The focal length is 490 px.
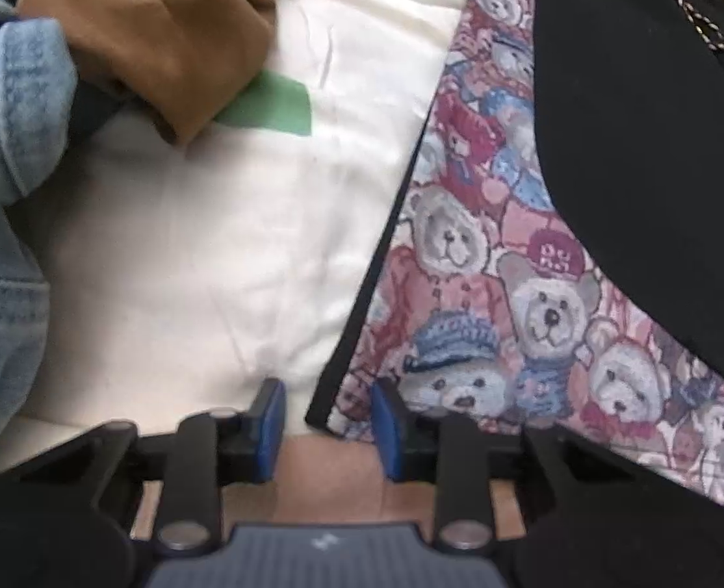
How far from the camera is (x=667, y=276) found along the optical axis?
0.220 m

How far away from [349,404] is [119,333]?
8.5cm

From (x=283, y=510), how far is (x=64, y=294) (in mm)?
110

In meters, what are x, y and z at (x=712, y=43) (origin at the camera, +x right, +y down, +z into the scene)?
(0.286, -0.196, 0.275)

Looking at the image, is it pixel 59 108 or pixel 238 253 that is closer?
pixel 59 108

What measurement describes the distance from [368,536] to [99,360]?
0.429 feet

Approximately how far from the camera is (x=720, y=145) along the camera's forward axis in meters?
0.240

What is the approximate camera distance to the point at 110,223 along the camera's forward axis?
157mm

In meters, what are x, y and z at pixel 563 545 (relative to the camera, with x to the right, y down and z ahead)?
(0.028, 0.034, 0.055)

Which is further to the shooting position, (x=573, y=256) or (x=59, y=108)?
(x=573, y=256)

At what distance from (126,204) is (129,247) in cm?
1.6

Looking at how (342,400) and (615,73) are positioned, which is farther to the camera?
(615,73)

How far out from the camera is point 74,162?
0.501 ft

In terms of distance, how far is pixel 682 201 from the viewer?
8.99 inches

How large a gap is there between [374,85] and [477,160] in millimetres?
59

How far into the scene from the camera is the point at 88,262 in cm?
15.4

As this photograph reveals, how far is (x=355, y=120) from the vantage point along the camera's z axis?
0.665 ft

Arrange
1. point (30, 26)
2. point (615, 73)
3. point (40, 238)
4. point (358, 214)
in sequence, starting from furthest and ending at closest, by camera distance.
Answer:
point (615, 73)
point (358, 214)
point (40, 238)
point (30, 26)

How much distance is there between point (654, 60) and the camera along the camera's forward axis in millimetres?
252

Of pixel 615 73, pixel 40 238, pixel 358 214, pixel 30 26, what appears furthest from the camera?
pixel 615 73

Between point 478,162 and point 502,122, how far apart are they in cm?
3.1

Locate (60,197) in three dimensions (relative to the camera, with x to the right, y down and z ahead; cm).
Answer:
(-10.9, -3.5, 15.1)

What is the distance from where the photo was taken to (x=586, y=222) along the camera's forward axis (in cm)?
21.8
